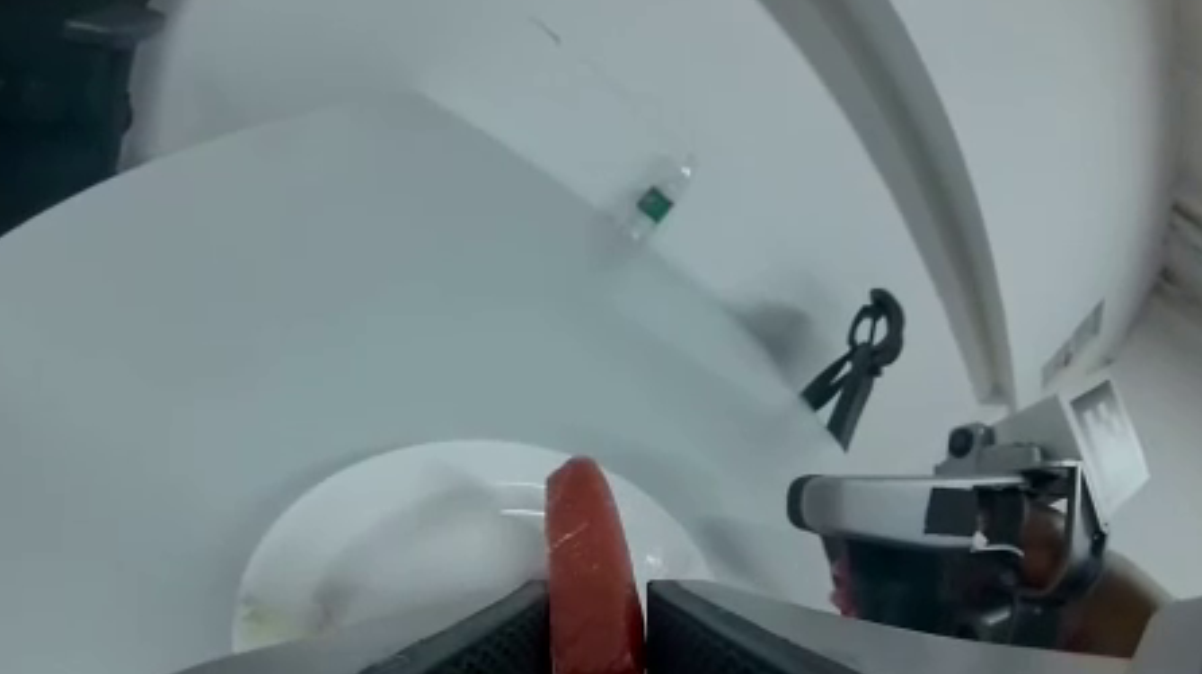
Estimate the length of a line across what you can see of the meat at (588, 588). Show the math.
Real span ~ 2.1 cm
Edges: (550, 591), (634, 586)
Span in pixels = sqrt((634 - 550)**2 + (591 - 586)**2) = 84 px
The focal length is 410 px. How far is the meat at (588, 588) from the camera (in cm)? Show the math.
Depth = focal length * real span / span in pixels = 410 * 2.1 / 84 = 10.2 cm
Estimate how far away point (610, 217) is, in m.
0.85
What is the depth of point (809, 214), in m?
0.92
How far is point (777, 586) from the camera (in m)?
0.23
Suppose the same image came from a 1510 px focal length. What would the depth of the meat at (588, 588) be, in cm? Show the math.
Depth = focal length * real span / span in pixels = 1510 * 2.1 / 84 = 37.8 cm
